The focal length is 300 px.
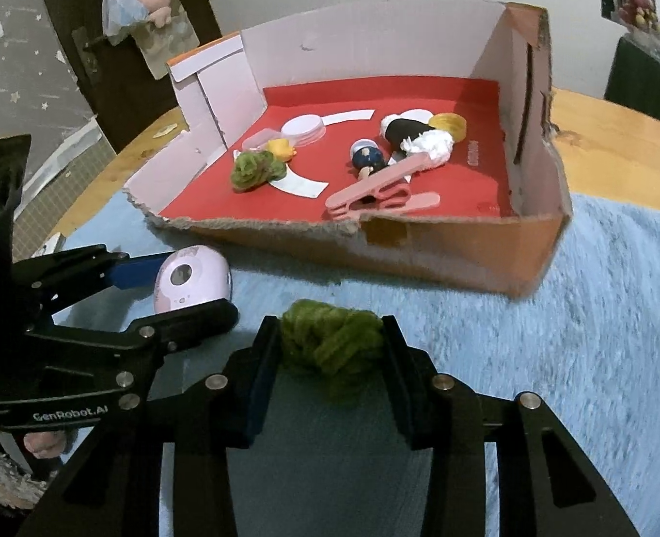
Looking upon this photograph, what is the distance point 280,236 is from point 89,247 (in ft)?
0.471

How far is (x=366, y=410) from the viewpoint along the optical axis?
113 mm

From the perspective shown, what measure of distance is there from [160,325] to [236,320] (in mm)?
40

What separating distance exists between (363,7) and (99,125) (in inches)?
41.88

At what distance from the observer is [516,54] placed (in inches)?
5.98

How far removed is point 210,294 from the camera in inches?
5.60

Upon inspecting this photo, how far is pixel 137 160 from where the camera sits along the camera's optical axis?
1.237 ft

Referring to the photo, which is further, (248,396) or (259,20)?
(259,20)

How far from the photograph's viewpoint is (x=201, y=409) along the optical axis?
66 mm

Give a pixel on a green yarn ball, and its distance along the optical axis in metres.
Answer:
(330, 342), 0.102 metres

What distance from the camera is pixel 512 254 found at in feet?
0.310

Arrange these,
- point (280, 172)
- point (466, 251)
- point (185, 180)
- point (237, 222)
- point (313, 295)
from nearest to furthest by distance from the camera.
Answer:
1. point (466, 251)
2. point (237, 222)
3. point (313, 295)
4. point (280, 172)
5. point (185, 180)

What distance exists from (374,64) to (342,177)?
0.463 feet

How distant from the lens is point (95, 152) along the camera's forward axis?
29.99 inches

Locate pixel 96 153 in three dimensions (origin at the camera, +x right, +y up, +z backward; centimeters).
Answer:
(-83.9, 39.5, -76.9)

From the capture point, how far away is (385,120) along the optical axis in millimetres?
205

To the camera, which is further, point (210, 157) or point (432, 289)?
point (210, 157)

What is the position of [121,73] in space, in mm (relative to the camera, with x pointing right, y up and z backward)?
(-827, 750, -770)
